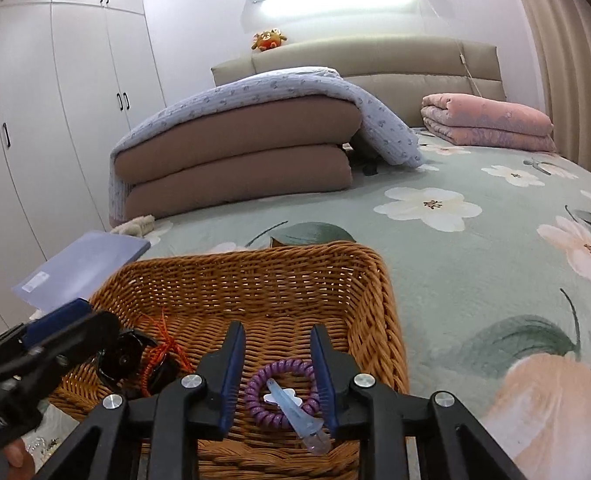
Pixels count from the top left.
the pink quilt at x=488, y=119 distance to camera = 32.0 inches
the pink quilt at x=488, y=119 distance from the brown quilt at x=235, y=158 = 40.1 inches
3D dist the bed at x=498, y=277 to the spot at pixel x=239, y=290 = 11.0 inches
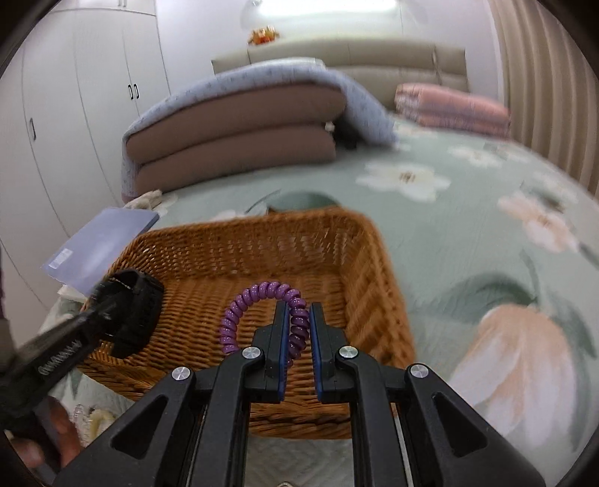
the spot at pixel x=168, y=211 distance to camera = 18.3 inches
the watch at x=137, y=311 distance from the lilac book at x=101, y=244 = 13.9 inches
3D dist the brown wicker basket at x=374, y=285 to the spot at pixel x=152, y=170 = 26.3 inches
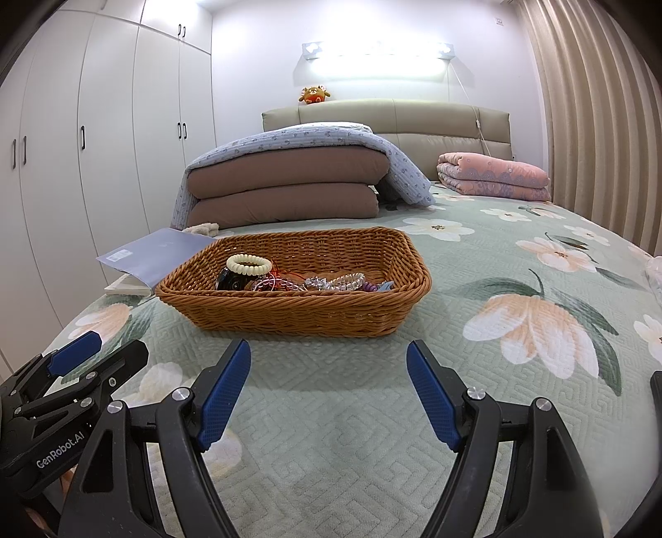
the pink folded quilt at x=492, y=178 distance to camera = 40.5 inches
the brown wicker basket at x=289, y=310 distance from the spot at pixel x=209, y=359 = 4.0 inches
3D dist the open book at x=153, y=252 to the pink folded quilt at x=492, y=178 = 55.2 inches
